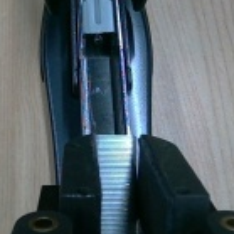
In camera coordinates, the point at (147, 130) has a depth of 16 cm.
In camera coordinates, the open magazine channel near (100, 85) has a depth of 14 cm.
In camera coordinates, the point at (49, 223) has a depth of 7 cm.
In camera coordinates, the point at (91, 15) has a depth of 15 cm.
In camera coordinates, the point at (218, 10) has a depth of 21 cm.
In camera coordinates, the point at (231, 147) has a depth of 17 cm.
